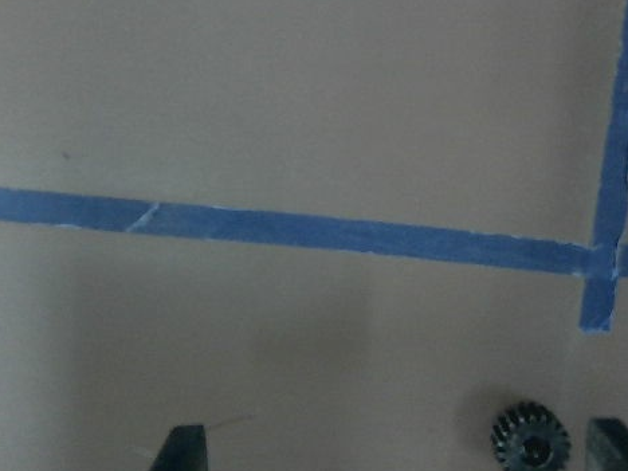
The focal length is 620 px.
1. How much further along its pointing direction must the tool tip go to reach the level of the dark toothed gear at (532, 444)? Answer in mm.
approx. 26 mm
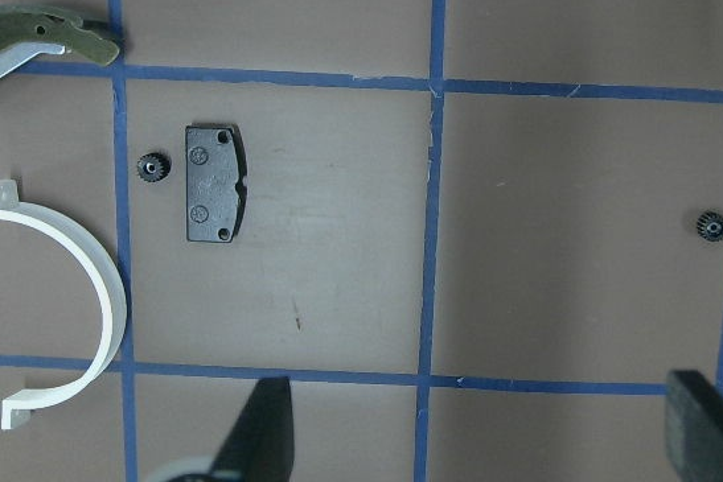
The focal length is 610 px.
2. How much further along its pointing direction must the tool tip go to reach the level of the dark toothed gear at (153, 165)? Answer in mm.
approx. 305 mm
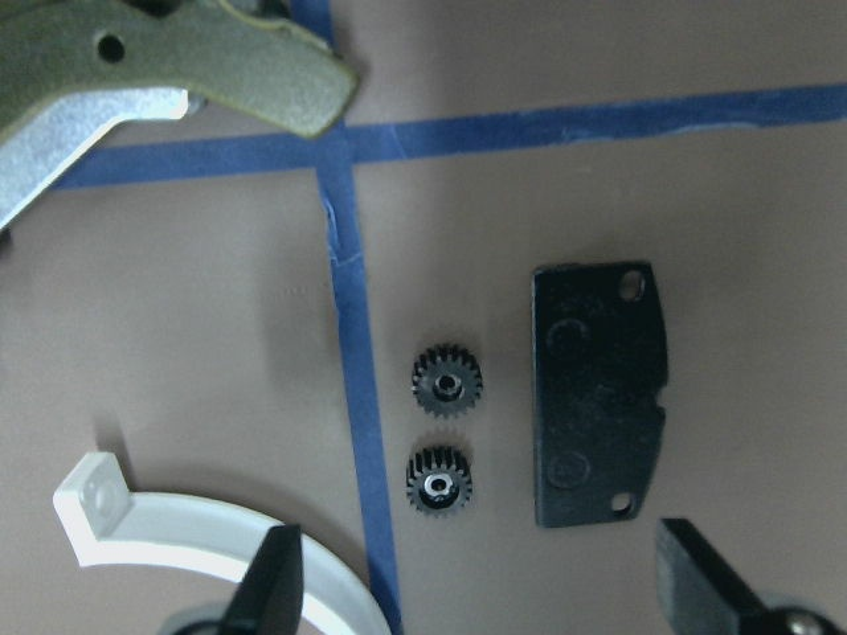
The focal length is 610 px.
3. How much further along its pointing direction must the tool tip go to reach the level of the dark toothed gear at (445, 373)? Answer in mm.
approx. 29 mm
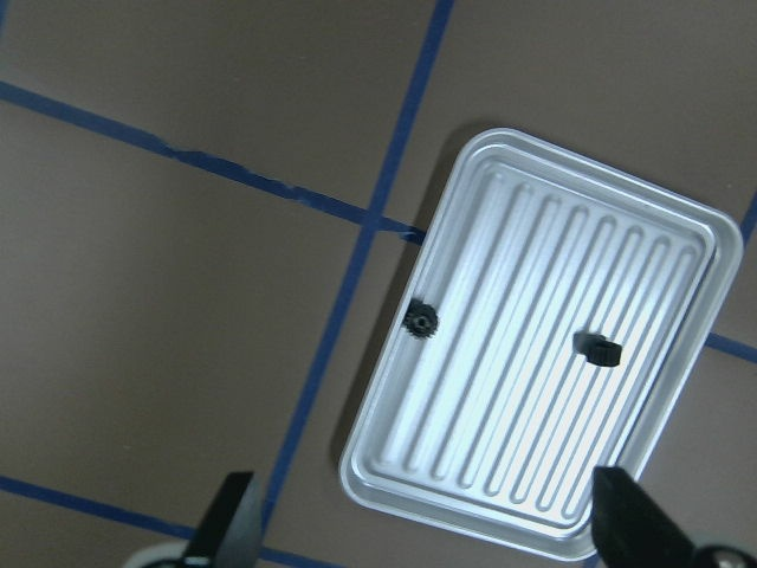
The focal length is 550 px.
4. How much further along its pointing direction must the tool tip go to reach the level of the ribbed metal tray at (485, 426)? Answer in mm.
approx. 206 mm
